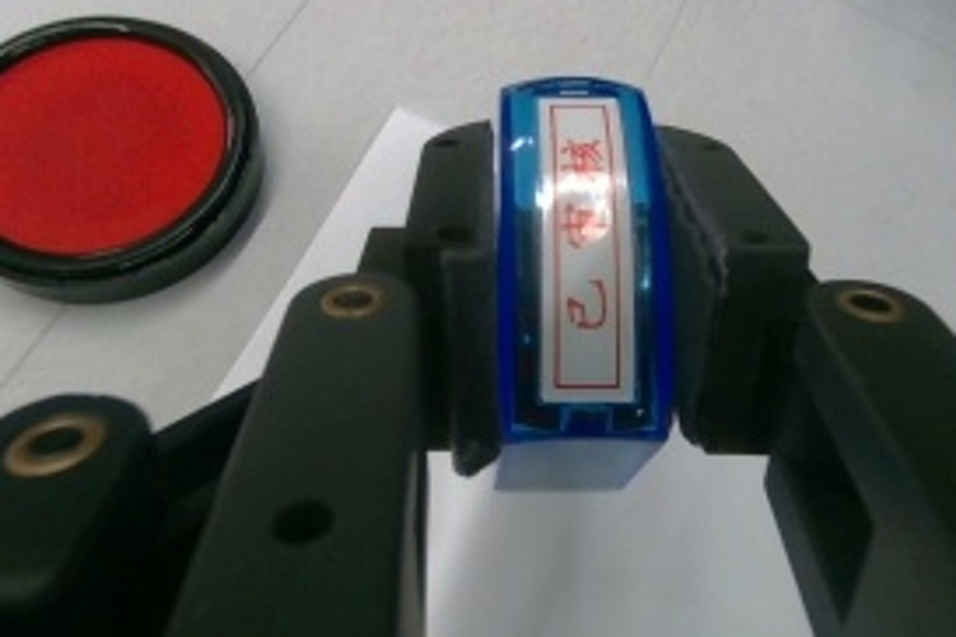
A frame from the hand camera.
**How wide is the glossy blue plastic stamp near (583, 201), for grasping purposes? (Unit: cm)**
The glossy blue plastic stamp near (583, 201): about 2.0 cm.

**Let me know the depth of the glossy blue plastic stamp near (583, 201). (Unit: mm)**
85 mm or so.

